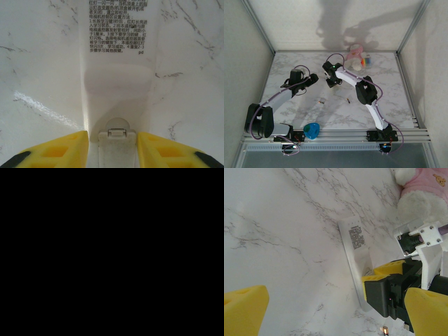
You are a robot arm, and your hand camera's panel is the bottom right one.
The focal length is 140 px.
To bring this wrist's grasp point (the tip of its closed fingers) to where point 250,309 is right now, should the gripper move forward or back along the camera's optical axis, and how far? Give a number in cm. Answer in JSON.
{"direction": "back", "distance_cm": 1.8}

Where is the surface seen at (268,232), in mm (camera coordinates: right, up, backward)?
(-84, 23, -172)

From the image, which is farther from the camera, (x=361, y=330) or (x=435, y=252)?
(x=361, y=330)

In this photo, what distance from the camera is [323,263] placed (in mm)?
220

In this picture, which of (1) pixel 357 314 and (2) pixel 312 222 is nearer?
(2) pixel 312 222

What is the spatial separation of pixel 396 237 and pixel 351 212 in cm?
12.3

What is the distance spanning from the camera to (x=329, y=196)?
0.233 m

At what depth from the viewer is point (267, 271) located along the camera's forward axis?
169mm

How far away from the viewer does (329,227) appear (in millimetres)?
231

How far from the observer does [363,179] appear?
0.293 meters

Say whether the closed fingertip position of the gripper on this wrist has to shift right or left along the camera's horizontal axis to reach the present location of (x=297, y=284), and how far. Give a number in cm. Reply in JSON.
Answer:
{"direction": "left", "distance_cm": 5.4}

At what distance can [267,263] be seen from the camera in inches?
6.69

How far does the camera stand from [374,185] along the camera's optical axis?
31.6 cm

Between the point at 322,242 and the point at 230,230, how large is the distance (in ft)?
0.392

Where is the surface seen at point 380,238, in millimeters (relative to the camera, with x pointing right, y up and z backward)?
(104, 31, -320)

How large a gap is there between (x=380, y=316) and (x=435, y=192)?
330 mm

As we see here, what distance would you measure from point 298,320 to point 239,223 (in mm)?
145

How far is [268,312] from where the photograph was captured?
6.60 inches

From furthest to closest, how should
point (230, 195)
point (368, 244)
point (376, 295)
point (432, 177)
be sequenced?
point (432, 177), point (368, 244), point (376, 295), point (230, 195)

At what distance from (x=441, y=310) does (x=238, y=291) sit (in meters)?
0.111

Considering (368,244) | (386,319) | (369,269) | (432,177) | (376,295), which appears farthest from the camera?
(432,177)

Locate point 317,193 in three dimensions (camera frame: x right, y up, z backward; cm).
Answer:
(-2.8, 9.3, -21.9)

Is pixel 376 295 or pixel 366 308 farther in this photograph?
pixel 366 308

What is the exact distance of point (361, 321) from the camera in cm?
27.1

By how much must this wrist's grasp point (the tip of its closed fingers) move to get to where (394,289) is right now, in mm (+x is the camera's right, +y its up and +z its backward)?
(74, -18, -76)

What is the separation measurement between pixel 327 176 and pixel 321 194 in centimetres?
3.8

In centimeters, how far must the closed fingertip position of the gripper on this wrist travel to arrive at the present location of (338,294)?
15.0
